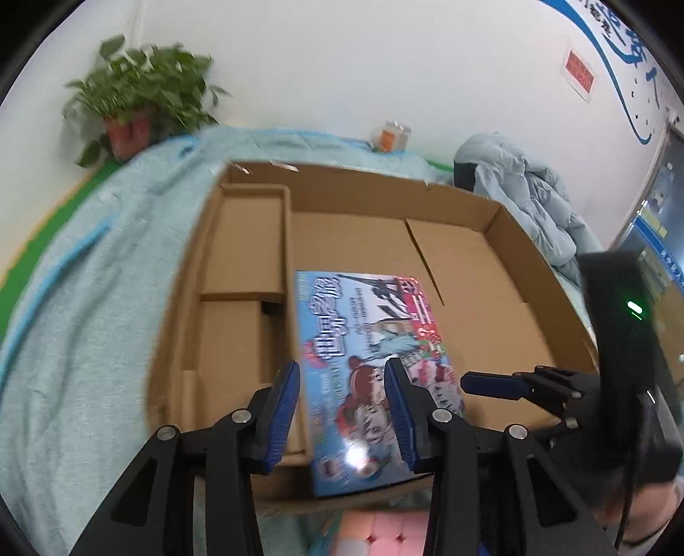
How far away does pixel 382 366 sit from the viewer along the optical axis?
0.191m

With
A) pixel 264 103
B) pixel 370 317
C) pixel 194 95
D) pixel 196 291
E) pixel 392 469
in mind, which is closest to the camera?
pixel 392 469

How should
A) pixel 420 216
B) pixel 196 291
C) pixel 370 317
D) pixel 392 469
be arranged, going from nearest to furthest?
1. pixel 392 469
2. pixel 196 291
3. pixel 370 317
4. pixel 420 216

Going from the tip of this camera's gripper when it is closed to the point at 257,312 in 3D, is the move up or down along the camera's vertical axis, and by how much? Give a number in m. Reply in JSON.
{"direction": "up", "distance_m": 0.023}

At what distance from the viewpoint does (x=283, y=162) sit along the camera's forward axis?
29.6 cm

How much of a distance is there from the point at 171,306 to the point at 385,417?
163 millimetres

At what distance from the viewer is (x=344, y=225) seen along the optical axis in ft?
1.169

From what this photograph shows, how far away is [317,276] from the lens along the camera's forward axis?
234 millimetres

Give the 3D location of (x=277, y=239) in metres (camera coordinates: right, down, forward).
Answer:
(-0.059, -0.053, 0.233)

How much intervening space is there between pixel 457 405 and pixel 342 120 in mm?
765

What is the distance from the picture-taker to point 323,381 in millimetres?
175

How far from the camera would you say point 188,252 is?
0.181m

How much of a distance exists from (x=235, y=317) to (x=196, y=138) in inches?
19.69

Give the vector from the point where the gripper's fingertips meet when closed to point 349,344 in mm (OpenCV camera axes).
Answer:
(6, 1, 68)

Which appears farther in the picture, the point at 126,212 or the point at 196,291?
the point at 126,212

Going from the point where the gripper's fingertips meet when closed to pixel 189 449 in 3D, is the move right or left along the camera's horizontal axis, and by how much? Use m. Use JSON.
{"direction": "left", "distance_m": 0.044}

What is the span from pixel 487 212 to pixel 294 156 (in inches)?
16.58

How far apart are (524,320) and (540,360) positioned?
0.207 feet

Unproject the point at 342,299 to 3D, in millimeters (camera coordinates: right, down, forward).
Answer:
(0, 2, 223)

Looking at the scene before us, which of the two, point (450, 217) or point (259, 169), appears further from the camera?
point (450, 217)

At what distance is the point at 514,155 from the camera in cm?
40.7

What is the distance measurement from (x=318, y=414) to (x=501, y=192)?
51.9 cm

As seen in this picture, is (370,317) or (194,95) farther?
(194,95)

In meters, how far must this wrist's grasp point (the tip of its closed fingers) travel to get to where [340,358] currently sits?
0.059

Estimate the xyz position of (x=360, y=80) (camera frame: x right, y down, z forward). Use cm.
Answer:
(5.2, -60.4, 55.0)

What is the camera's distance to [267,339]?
0.195 metres

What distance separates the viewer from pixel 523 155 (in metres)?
0.393
